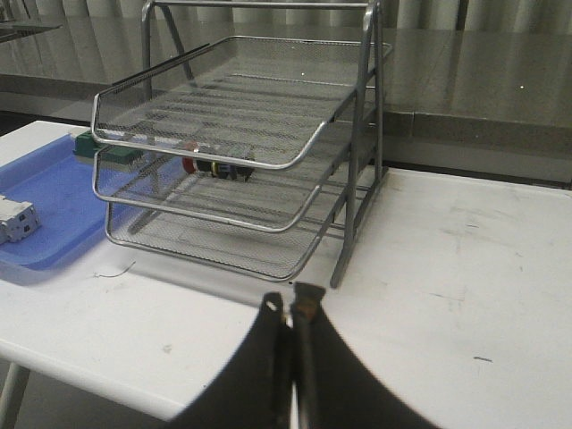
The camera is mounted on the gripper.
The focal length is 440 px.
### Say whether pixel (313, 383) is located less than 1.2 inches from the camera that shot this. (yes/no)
no

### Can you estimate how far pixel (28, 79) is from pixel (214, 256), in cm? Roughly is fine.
66 centimeters

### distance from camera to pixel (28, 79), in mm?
910 millimeters

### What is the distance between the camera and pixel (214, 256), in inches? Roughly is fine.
21 inches

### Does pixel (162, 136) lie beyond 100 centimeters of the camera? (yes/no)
no

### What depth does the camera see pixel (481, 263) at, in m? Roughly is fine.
0.50 meters

